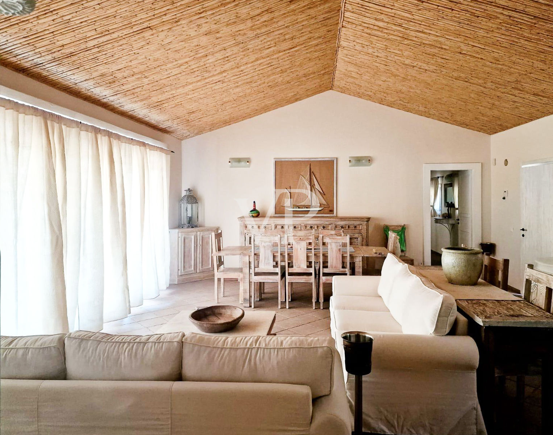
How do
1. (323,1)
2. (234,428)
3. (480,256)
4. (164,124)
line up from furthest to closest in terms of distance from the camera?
(164,124), (323,1), (480,256), (234,428)

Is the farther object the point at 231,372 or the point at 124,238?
the point at 124,238

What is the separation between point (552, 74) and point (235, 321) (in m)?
4.09

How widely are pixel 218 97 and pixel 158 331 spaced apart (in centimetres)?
353

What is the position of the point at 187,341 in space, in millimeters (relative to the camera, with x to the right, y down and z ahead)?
(-372, 519, 1476)

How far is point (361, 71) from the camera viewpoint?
5.48m

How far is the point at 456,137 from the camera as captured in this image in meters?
6.52

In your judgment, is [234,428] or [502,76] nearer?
[234,428]

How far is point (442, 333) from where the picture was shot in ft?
6.84

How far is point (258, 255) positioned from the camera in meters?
5.14

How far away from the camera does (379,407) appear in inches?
82.8

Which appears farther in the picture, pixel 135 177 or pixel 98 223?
pixel 135 177

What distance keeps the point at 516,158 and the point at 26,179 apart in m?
6.49

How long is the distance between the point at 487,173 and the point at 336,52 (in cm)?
366

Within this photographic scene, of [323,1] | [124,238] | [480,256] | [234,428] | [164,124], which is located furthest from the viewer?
[164,124]

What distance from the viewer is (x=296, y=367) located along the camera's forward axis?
54.4 inches

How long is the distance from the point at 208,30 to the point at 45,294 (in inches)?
119

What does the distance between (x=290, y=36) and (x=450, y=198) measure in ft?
20.5

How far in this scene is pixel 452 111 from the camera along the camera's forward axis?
19.0 feet

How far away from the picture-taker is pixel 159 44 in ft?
11.7

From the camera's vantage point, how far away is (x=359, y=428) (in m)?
1.57

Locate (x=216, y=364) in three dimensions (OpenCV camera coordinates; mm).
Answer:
(-239, 590, 1416)

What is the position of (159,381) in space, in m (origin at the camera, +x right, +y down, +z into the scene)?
(-0.45, 0.64, 1.37)
